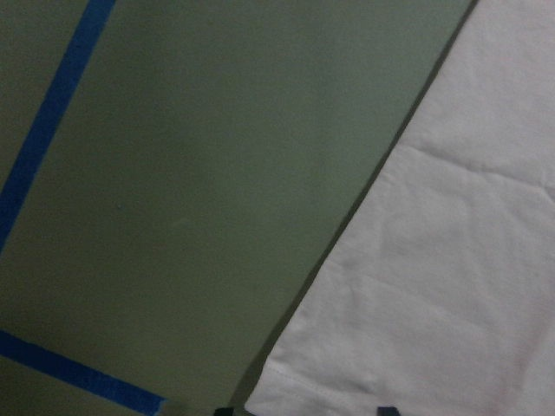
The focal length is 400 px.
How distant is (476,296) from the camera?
0.601ft

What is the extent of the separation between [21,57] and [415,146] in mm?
175

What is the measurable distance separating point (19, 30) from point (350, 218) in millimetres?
164

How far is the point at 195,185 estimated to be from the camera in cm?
17.6

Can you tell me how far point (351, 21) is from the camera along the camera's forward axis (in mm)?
176

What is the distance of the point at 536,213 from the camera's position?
18.3 centimetres

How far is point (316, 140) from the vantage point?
178 millimetres

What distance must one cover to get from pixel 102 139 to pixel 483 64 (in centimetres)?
17.1

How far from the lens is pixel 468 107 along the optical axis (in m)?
0.18

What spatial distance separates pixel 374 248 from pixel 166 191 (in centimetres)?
9.5

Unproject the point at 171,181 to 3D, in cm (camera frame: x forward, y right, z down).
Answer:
(17.5, -4.6, -1.2)

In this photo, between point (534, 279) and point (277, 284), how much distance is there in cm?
11.8

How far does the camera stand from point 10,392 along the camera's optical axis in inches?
6.86

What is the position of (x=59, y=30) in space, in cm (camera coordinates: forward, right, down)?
(17.1, -9.3, -7.7)

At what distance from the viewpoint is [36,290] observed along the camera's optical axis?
17.4 centimetres

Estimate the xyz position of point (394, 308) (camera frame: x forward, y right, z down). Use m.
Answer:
(0.182, 0.052, 0.044)

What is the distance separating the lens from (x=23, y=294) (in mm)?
173

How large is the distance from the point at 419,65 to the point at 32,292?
0.643 ft
